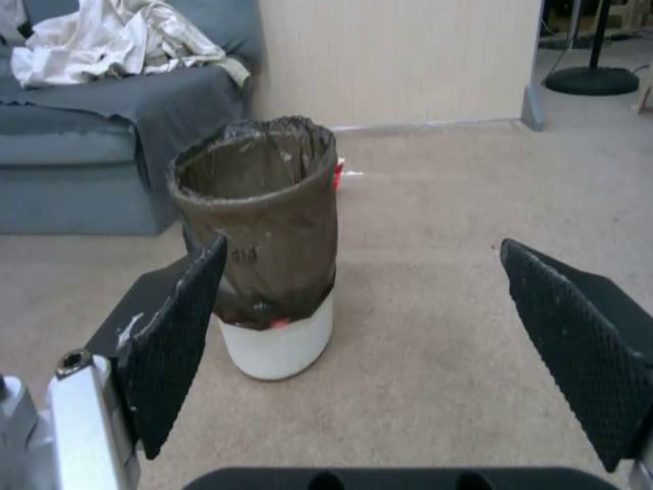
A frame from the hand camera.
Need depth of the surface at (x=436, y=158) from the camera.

112.9cm or so.

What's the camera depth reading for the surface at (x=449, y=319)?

It's roughly 58.0cm from the lens.

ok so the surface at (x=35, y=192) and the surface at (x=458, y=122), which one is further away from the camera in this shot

The surface at (x=458, y=122) is deeper.

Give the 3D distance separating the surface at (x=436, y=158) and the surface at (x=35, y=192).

I get 120.1cm.

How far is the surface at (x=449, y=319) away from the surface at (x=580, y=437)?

approx 21.4cm

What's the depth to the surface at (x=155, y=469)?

The surface at (x=155, y=469) sits about 42.7cm away.

